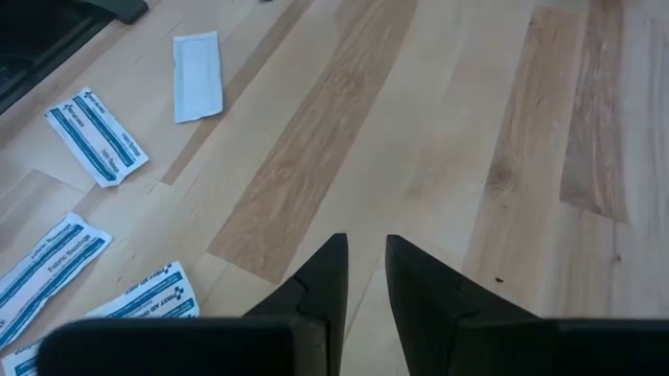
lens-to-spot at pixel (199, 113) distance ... 0.235 meters.
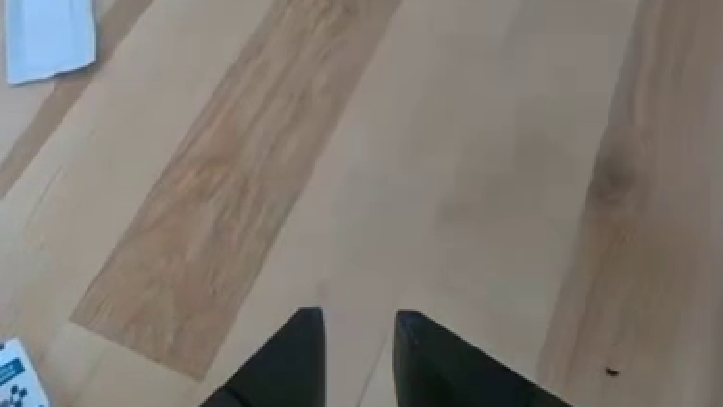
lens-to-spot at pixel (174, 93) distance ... 0.223 meters.
